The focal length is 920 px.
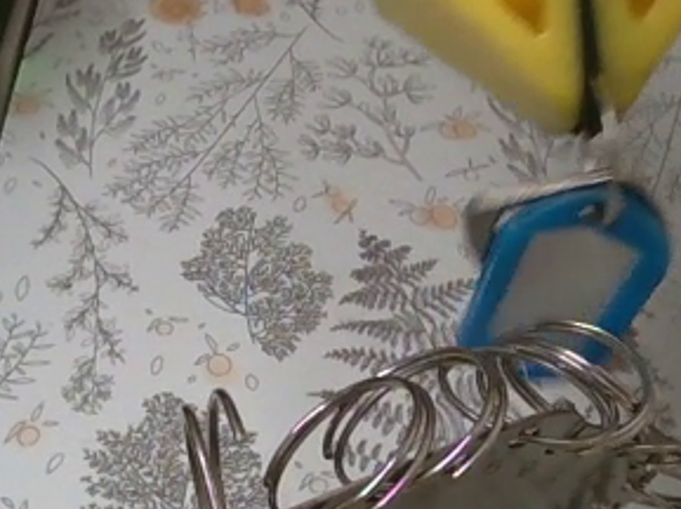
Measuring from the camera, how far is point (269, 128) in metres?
0.421

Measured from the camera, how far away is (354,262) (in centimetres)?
37.7

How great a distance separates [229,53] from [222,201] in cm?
10.2

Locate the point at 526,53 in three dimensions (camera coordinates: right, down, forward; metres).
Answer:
(0.021, -0.024, 0.110)

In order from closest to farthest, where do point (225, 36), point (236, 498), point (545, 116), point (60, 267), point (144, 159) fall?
point (545, 116), point (236, 498), point (60, 267), point (144, 159), point (225, 36)

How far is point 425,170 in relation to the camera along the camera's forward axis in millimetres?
416

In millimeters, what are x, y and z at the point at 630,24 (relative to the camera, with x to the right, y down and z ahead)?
(33, -26, 109)

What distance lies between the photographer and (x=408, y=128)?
1.420 feet

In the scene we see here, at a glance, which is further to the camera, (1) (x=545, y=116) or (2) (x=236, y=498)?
(2) (x=236, y=498)

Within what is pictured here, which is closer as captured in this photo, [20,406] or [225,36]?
[20,406]

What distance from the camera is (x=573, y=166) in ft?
1.415

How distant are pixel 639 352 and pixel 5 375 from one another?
0.775 ft

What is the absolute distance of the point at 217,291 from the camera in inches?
14.05

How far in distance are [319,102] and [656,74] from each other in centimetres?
17.5

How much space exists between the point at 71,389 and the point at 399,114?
20.5 centimetres

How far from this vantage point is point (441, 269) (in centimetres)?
38.0

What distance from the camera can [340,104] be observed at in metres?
0.438
